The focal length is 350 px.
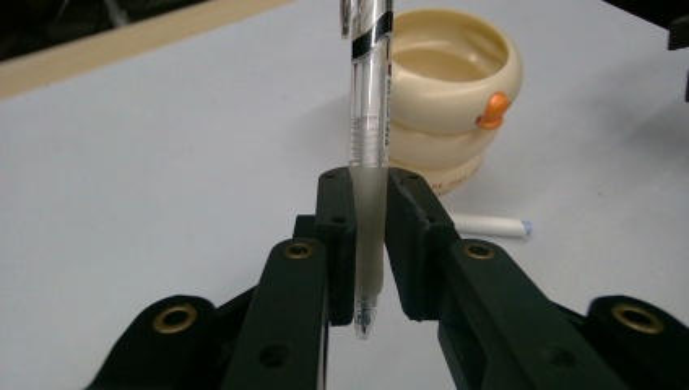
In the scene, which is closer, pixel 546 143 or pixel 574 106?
pixel 546 143

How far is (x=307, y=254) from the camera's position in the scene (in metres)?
0.069

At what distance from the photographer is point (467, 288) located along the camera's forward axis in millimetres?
64

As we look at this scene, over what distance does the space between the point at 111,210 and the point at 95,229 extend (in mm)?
17

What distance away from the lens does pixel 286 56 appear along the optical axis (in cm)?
36.2

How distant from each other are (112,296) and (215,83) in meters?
0.208

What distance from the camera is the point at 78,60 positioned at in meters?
0.365

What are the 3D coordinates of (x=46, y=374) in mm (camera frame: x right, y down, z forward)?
(-162, 99, 191)

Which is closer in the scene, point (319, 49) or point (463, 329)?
point (463, 329)

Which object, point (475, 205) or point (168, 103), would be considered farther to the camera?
point (168, 103)

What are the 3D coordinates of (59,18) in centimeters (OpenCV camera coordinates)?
(-111.1, -68.9, 136.9)

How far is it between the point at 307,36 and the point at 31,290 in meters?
0.325

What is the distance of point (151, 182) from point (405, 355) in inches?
8.61

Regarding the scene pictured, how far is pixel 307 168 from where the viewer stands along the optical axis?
280mm

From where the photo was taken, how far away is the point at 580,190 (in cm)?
27.3

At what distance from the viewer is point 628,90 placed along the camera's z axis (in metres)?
0.345

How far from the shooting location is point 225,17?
42.5 centimetres
